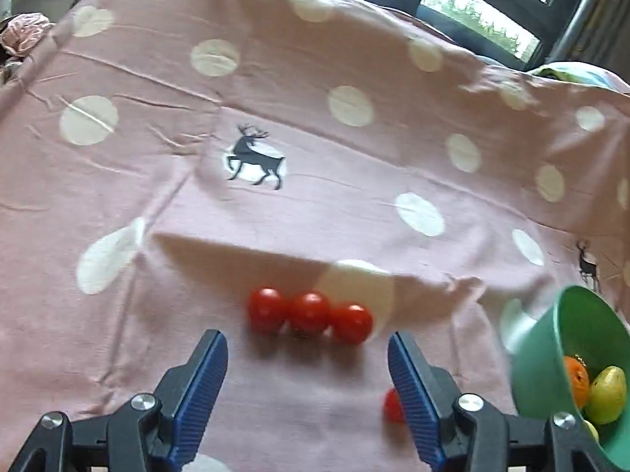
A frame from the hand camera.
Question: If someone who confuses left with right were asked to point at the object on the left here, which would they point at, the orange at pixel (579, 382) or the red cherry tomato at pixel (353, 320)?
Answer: The orange.

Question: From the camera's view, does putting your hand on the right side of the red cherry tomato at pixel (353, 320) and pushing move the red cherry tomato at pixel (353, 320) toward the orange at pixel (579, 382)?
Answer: No.

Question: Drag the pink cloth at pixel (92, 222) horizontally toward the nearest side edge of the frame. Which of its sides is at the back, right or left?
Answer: Right.

